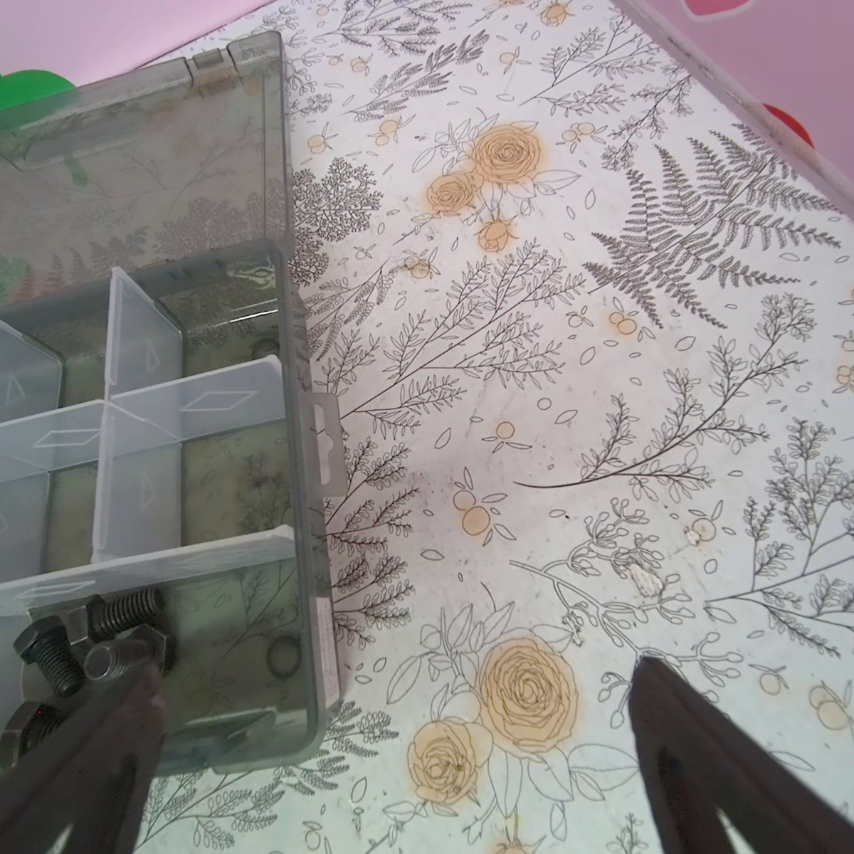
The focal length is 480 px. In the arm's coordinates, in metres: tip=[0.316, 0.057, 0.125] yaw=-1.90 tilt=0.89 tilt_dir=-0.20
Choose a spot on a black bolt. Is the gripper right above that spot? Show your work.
Black bolt: pixel (43, 645)
Going straight down, the gripper lands at: (443, 668)
Offset right in the image ≈ -0.168 m
Offset up in the image ≈ 0.007 m
Image right, in the arm's axes = (cos(yaw), sin(yaw)) = (cos(-1.90), sin(-1.90)) = (-0.323, -0.946)
Image up, in the arm's axes = (-sin(yaw), cos(yaw)) = (0.946, -0.323)
Move = offset right × image right + offset up × image up = -0.168 × (-0.323, -0.946) + 0.007 × (0.946, -0.323) = (0.061, 0.157) m
Target = tip + move = (0.316, 0.057) + (0.061, 0.157) = (0.377, 0.214) m
Length of the move = √(0.061² + 0.157²) = 0.168 m
Lined up (within 0.02 m)? 0.168 ≥ 0.02, so no
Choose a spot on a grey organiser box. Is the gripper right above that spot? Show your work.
Grey organiser box: pixel (14, 452)
Going straight down, the gripper lands at: (443, 668)
Offset right in the image ≈ -0.192 m
Offset up in the image ≈ 0.082 m
Image right, in the arm's axes = (cos(yaw), sin(yaw)) = (cos(-1.90), sin(-1.90)) = (-0.323, -0.946)
Image up, in the arm's axes = (-sin(yaw), cos(yaw)) = (0.946, -0.323)
Move = offset right × image right + offset up × image up = -0.192 × (-0.323, -0.946) + 0.082 × (0.946, -0.323) = (0.140, 0.155) m
Target = tip + move = (0.316, 0.057) + (0.140, 0.155) = (0.456, 0.212) m
Length of the move = √(0.140² + 0.155²) = 0.209 m
Lined up (within 0.02 m)? 0.209 ≥ 0.02, so no
